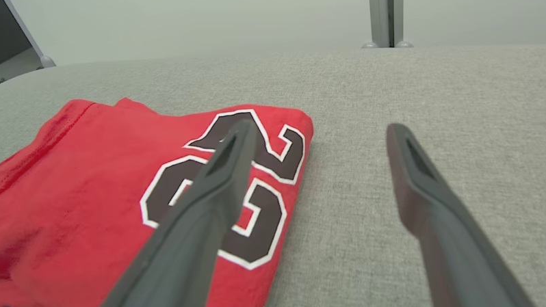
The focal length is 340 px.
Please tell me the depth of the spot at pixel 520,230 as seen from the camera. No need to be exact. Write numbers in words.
six inches
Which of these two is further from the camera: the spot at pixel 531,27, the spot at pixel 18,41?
the spot at pixel 18,41
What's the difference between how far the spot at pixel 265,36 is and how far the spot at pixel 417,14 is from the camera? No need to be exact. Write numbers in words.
six inches
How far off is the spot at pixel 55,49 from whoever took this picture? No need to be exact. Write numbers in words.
forty-one inches
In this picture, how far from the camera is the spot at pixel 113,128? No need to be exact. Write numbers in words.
ten inches
